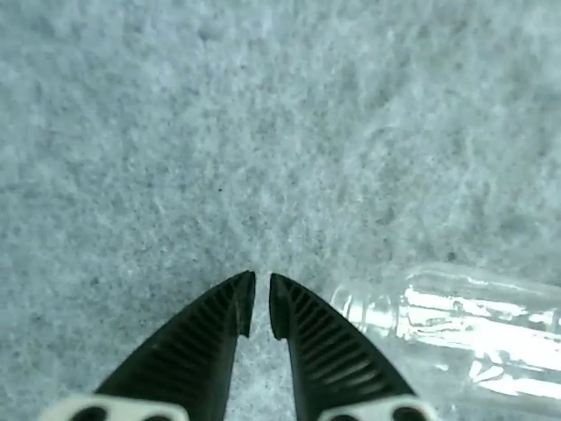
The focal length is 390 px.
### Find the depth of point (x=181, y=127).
11.6 centimeters

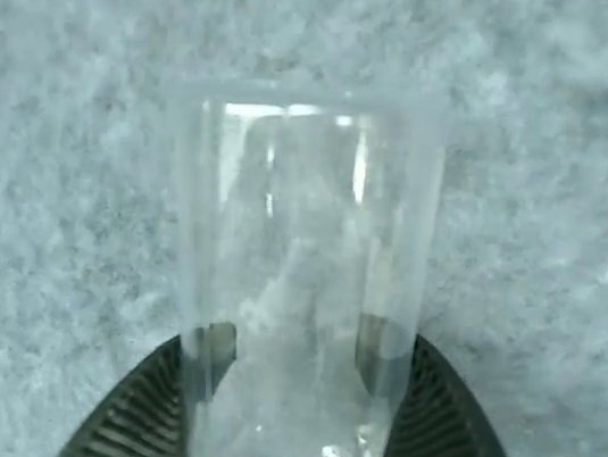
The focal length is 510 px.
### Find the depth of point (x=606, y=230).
10.5 centimeters

